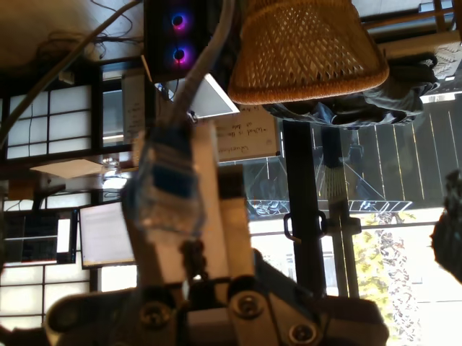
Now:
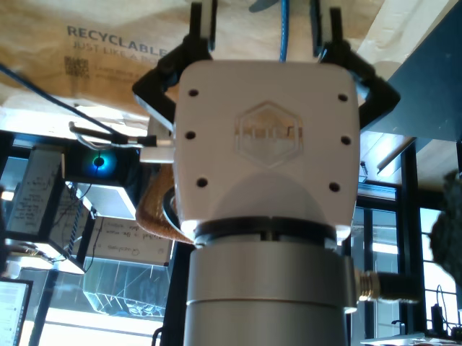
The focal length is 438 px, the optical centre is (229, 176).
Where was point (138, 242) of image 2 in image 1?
[245, 139]
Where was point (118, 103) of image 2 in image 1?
out of view
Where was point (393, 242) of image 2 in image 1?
out of view
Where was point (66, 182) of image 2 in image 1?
[155, 85]
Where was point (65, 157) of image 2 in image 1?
[146, 59]
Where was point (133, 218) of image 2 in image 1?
[232, 111]
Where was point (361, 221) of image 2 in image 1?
out of view
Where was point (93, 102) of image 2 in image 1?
out of view
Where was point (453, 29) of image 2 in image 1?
out of view
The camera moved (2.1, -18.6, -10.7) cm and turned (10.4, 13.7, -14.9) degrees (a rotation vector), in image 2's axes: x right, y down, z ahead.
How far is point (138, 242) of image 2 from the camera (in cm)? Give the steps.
Match in image 1: (245, 139)
Lens distortion: small
With the camera's turn undone = (245, 139) rotated by (-10.4, -13.7, 14.9) degrees = (139, 210)
Parallax in y = 210 - 242 = -32 px
Pixels from centre = 210 - 176 = 34 px
Depth = (focal length * move down - pixels from centre * move ahead) / parallax = (438 * (-18.6) - 34 * (-10.7)) / (-32) = (-8146.8 - (-363.8)) / (-32) = -7783 / (-32) = 243.2 cm
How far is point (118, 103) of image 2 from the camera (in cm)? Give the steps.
Match in image 1: out of view, so can't triangulate
Depth by eye ~ 47.7 cm
